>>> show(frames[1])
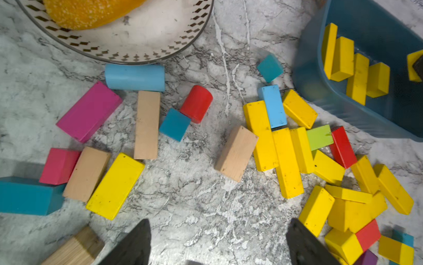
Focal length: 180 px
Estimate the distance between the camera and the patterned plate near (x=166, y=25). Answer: I'd estimate 223 mm.
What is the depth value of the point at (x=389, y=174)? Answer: That's 289 mm.
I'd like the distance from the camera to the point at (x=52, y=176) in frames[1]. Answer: Around 164 mm.
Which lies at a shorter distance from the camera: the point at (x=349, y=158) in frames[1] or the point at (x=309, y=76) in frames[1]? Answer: I'd say the point at (x=309, y=76) in frames[1].
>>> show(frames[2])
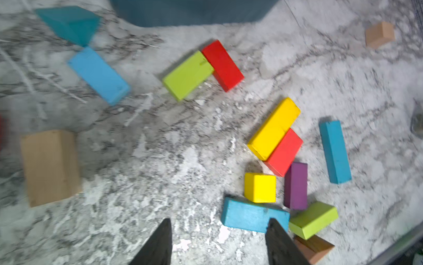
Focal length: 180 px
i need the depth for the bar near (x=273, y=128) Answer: Roughly 231 mm from the viewpoint.
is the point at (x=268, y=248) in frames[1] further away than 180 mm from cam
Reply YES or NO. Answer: YES.
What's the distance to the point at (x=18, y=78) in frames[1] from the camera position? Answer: Approximately 187 mm.
